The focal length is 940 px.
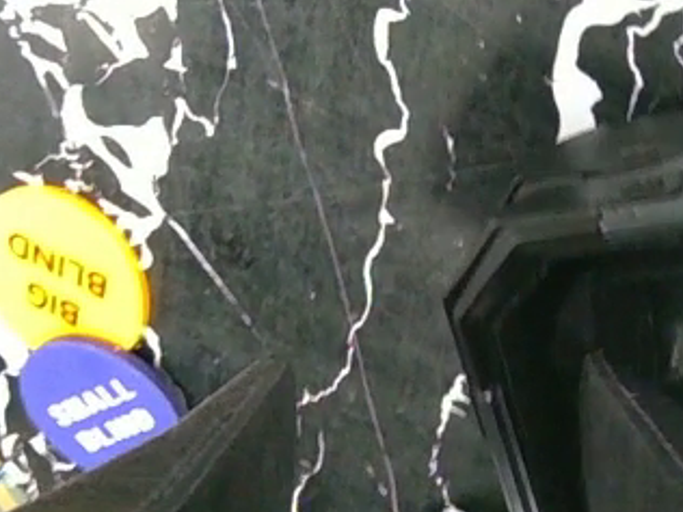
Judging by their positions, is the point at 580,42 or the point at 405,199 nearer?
the point at 580,42

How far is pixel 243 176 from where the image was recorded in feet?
0.677

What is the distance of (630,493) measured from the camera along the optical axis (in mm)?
99

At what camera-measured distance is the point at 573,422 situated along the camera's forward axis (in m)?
0.152

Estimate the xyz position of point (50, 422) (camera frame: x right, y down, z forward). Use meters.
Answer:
(-0.076, 0.044, 0.259)

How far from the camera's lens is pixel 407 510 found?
0.229 meters

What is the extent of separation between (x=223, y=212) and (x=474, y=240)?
58mm

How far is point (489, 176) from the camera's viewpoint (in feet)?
0.598

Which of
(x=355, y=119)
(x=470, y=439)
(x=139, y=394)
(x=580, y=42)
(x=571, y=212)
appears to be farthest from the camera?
(x=139, y=394)

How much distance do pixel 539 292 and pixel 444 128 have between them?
0.052 metres

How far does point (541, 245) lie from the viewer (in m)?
0.135

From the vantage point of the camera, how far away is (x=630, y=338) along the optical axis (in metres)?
0.157

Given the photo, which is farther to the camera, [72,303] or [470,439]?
[72,303]

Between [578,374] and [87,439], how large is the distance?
6.12 inches

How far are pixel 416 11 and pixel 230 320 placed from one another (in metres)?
0.089

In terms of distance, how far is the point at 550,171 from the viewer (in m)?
0.151

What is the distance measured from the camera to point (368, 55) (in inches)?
7.17

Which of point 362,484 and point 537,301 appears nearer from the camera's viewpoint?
point 537,301

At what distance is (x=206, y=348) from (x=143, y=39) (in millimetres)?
75

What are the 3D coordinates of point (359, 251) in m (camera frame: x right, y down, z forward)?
(0.005, -0.001, 0.202)

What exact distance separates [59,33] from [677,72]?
131mm

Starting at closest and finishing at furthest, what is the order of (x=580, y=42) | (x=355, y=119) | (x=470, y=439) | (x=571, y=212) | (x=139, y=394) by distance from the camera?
(x=571, y=212)
(x=580, y=42)
(x=355, y=119)
(x=470, y=439)
(x=139, y=394)

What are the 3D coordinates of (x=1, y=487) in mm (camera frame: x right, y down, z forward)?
(-96, 66, 279)
